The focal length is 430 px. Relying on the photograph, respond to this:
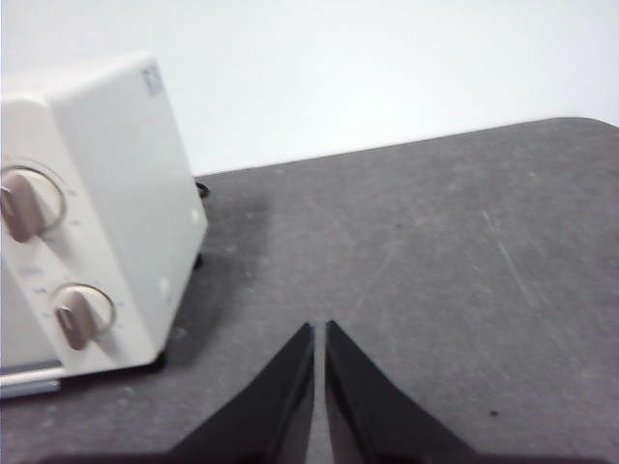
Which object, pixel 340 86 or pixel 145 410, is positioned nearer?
pixel 145 410

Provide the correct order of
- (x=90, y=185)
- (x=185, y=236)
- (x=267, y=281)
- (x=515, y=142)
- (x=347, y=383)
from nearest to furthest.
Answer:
(x=347, y=383) < (x=90, y=185) < (x=185, y=236) < (x=267, y=281) < (x=515, y=142)

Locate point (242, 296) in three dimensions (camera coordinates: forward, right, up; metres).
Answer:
(0.394, -0.068, -0.059)

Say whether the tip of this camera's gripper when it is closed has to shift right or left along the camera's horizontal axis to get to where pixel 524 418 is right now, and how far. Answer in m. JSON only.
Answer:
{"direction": "right", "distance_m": 0.116}

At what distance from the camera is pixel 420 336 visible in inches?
12.39

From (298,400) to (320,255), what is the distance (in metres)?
0.350

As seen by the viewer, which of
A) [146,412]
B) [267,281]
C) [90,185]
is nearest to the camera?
[90,185]

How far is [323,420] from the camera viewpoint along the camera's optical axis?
0.868 ft

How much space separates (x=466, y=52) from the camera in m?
0.646

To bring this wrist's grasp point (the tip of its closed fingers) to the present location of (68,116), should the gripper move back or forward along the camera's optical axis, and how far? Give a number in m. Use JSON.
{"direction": "forward", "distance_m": 0.105}

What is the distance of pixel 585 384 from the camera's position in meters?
0.259

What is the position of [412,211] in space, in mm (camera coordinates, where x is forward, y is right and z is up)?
(492, 108, 22)

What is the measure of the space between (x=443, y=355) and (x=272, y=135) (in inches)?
18.92

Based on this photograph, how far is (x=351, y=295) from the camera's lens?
0.371 m

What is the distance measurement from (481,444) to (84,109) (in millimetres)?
286

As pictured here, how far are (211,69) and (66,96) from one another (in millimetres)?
436

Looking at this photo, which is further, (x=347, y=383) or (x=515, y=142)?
(x=515, y=142)

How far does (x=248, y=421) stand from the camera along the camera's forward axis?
7.3 centimetres

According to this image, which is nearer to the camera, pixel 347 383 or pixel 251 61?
pixel 347 383

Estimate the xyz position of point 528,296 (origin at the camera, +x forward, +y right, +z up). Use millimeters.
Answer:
(336, 162, -50)

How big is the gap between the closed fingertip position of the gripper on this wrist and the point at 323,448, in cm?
15.7

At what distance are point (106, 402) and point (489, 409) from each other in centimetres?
25.3

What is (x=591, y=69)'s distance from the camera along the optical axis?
668 mm

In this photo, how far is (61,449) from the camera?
27.5 centimetres

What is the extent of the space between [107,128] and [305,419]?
237 mm

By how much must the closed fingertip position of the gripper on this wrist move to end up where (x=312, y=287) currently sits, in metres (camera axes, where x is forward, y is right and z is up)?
(0.267, -0.005, -0.021)

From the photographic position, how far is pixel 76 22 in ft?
1.947
